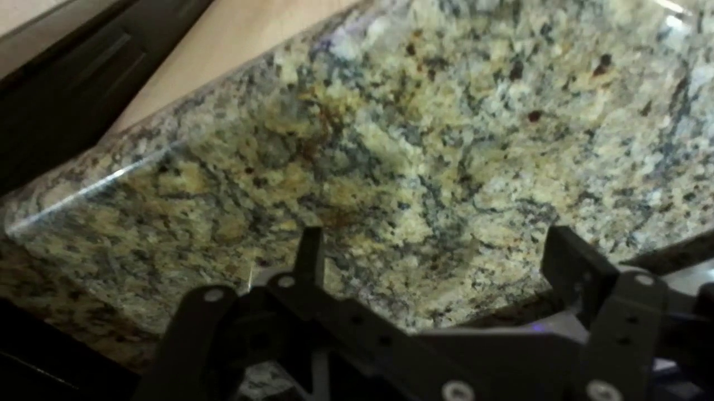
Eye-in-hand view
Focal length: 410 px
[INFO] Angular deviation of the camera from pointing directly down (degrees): 39
